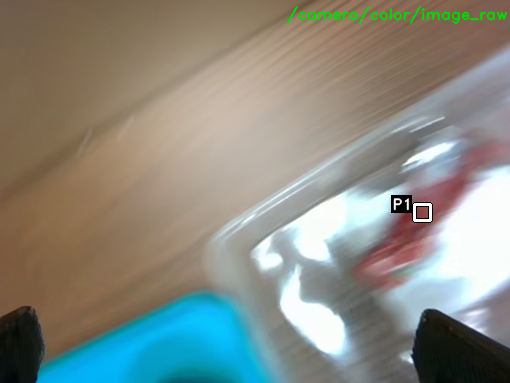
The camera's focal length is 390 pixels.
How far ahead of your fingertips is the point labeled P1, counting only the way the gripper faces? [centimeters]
About 19.3cm.

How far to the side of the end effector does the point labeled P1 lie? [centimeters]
Right 15.0cm.

